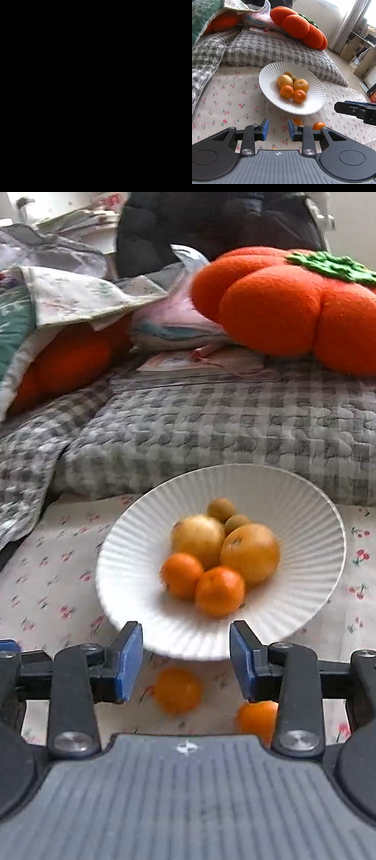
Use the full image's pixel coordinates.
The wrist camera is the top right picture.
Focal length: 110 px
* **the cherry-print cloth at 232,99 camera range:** 26 centimeters.
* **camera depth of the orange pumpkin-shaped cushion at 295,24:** 39 centimeters.
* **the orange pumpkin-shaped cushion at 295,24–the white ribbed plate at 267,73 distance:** 27 centimeters.
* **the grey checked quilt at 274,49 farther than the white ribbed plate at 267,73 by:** 6 centimeters.
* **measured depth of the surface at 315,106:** 29 centimeters.
